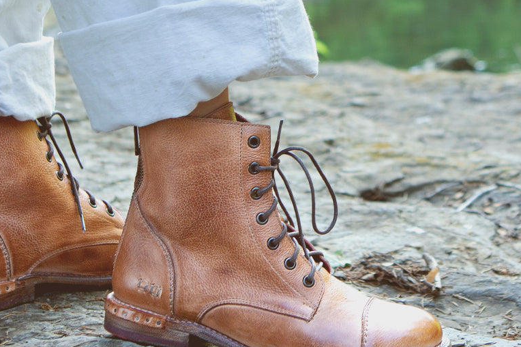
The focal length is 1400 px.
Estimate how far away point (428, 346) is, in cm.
114.8
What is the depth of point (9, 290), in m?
1.260
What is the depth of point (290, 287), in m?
1.160
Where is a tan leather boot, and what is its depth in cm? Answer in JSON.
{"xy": [245, 264], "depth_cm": 116.2}
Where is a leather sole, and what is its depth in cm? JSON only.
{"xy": [183, 333], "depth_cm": 116.1}
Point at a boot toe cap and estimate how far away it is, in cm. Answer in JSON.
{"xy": [399, 331], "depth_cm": 114.1}
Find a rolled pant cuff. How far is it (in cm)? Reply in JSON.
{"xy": [188, 55], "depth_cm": 108.3}
